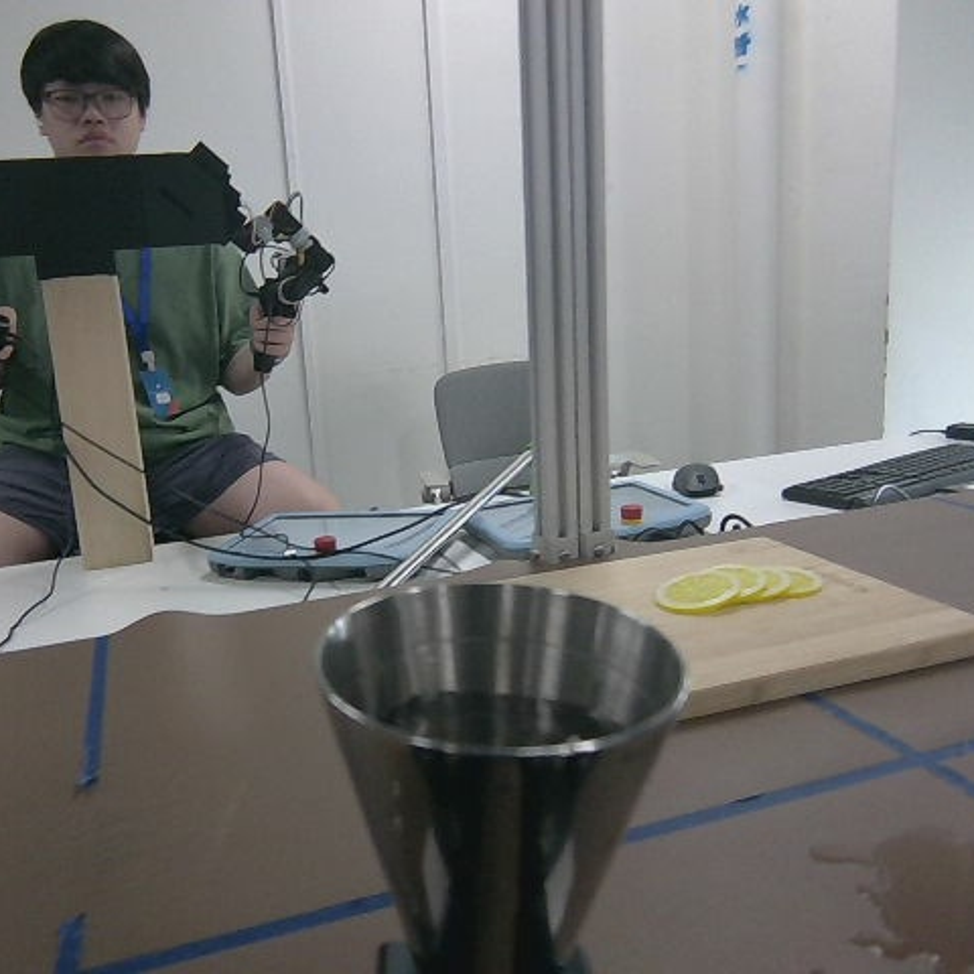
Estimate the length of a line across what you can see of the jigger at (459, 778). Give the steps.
Real size ≈ 5.6 cm
Edge pixels: (352, 778), (648, 778)
Size in pixels = 648 - 352 = 296 px
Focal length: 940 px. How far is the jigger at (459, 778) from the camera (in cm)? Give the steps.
Distance from the camera = focal length · real size / size in pixels = 940 · 5.6 / 296 = 17.8 cm
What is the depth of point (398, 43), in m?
2.564
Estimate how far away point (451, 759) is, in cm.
16.6
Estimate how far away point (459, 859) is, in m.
0.170
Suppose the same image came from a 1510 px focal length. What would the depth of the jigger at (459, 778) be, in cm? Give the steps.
Distance from the camera = focal length · real size / size in pixels = 1510 · 5.6 / 296 = 28.6 cm
